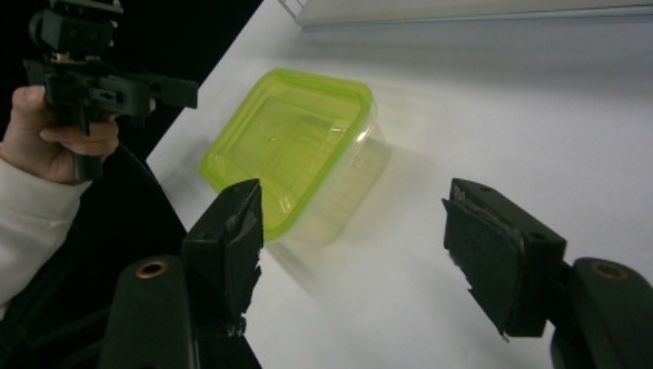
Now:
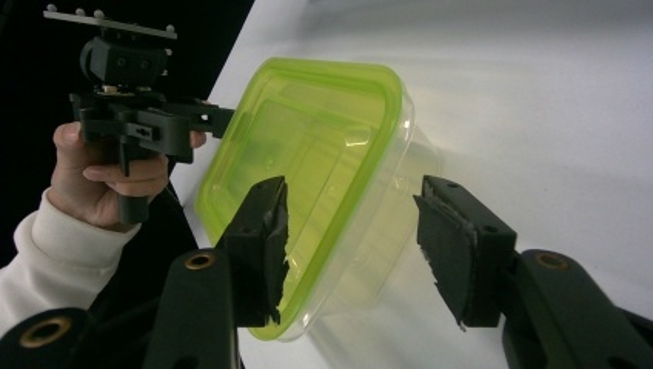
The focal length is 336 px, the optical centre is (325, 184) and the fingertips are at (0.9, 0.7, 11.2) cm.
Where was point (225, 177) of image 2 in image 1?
[228, 150]
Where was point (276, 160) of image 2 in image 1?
[271, 141]
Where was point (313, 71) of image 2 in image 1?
[312, 80]
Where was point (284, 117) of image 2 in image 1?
[281, 111]
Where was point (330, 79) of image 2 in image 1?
[324, 87]
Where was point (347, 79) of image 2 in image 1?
[336, 87]
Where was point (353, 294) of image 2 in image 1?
[319, 235]
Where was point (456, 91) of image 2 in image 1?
[403, 108]
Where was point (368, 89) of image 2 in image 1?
[350, 97]
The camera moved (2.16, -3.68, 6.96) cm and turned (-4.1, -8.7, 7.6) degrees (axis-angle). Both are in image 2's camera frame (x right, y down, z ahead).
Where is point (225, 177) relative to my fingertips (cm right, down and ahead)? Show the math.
Match in image 1: (228, 150)
Lens distortion: small
Corrected for the turn = (228, 150) rotated by (4.1, 8.7, -7.6) degrees = (276, 137)
Shift in x = 276 - 225 = 51 px
Pixels from centre = 276 - 325 = -49 px
Depth = (focal length * move right - pixels from centre * move ahead) / shift = (336 * 2.16 - (-49) * 6.96) / 51 = (725.76 - (-341.04)) / 51 = 1066.8 / 51 = 20.9 cm
Right of the camera = (x - centre x) * depth / focal length = (225 - 325) * 20.9 / 336 = -6.2 cm
Down from the camera = (y - centre y) * depth / focal length = (177 - 184) * 20.9 / 336 = -0.4 cm
Offset = (right, down, depth) - fingertips = (-6.2, -0.4, 20.9) - (0.9, 0.7, 11.2) = (-7.1, -1.1, 9.7) cm
Would the fingertips close on that exact spot? no
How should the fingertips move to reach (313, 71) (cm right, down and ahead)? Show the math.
Match in image 1: (312, 80)
Lens distortion: small
Corrected for the turn = (312, 80) rotated by (4.1, 8.7, -7.6) degrees = (348, 52)
Shift in x = 348 - 313 = 35 px
Pixels from centre = 348 - 325 = 23 px
Depth = (focal length * move right - pixels from centre * move ahead) / shift = (336 * 2.16 - 23 * 6.96) / 35 = (725.76 - 160.08) / 35 = 565.68 / 35 = 16.2 cm
Right of the camera = (x - centre x) * depth / focal length = (313 - 325) * 16.2 / 336 = -0.6 cm
Down from the camera = (y - centre y) * depth / focal length = (71 - 184) * 16.2 / 336 = -5.4 cm
Offset = (right, down, depth) - fingertips = (-0.6, -5.4, 16.2) - (0.9, 0.7, 11.2) = (-1.5, -6.1, 5.0) cm
Would the fingertips close on that exact spot? no
